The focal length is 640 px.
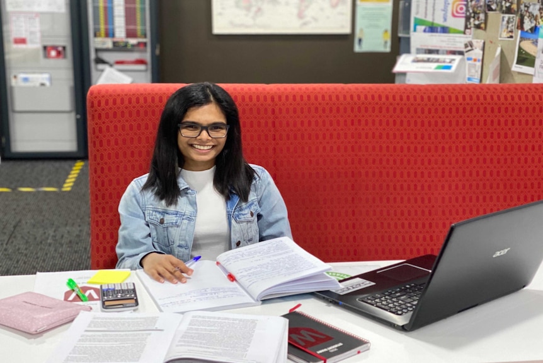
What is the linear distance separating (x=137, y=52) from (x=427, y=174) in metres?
3.77

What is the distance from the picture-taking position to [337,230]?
7.69ft

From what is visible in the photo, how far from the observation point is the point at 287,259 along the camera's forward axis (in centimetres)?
159

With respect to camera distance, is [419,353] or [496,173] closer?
[419,353]

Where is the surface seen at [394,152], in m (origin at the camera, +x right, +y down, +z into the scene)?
(0.44, -0.10, 2.33)

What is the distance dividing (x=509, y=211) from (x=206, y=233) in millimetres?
990

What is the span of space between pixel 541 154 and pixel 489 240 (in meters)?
1.24

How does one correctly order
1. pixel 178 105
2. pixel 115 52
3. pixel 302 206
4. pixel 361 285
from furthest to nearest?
pixel 115 52, pixel 302 206, pixel 178 105, pixel 361 285

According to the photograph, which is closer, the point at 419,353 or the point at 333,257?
the point at 419,353

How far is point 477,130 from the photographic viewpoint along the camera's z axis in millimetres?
2344

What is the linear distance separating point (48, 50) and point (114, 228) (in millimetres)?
3792

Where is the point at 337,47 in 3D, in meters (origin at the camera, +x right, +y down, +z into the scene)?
(0.59, -1.21, 5.82)

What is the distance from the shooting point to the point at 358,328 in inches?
53.4

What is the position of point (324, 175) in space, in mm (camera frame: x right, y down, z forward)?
(189, -20, 2309)

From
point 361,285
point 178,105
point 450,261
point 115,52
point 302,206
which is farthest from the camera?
point 115,52

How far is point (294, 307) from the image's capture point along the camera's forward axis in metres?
1.44

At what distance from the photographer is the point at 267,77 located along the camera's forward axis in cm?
587

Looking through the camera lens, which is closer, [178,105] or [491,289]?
[491,289]

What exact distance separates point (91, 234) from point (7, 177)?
337 cm

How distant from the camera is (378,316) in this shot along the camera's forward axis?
138 centimetres

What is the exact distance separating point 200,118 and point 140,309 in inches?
27.8

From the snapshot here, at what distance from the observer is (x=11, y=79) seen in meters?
5.52

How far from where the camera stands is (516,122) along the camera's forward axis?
2.35 meters
